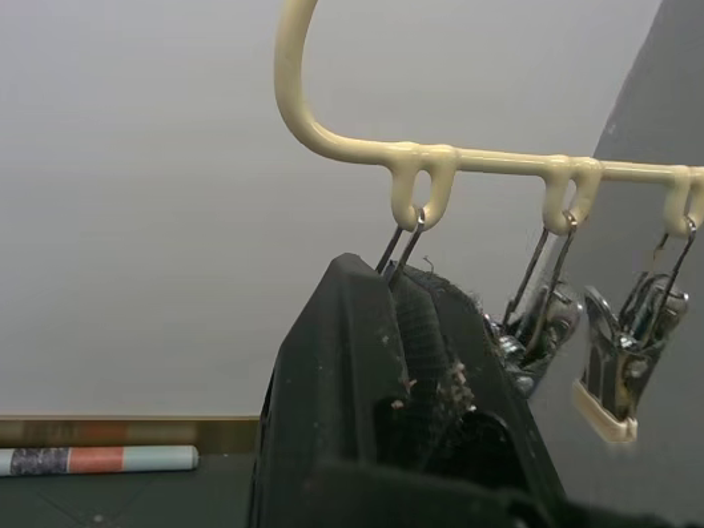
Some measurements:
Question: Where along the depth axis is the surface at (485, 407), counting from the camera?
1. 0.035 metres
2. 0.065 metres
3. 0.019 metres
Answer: 2. 0.065 metres

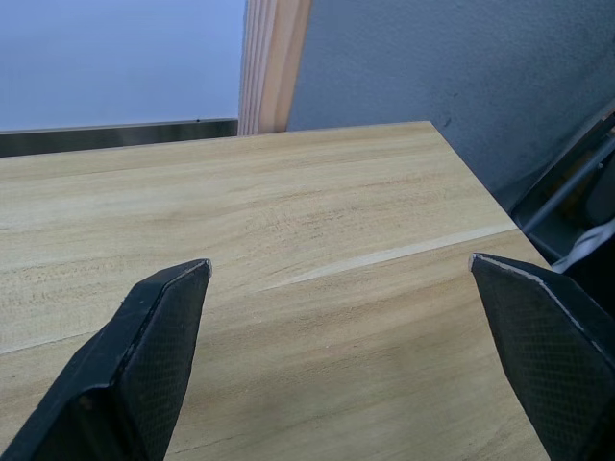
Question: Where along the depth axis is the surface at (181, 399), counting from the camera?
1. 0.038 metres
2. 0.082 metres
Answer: 2. 0.082 metres

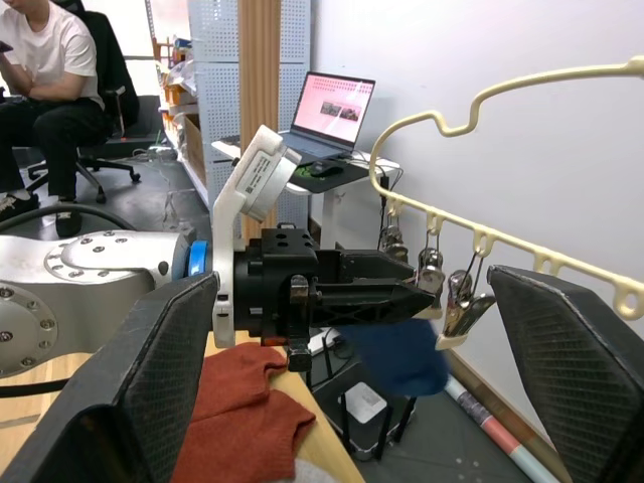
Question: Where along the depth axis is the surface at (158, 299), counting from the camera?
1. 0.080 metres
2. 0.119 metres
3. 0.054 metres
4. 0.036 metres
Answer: 1. 0.080 metres

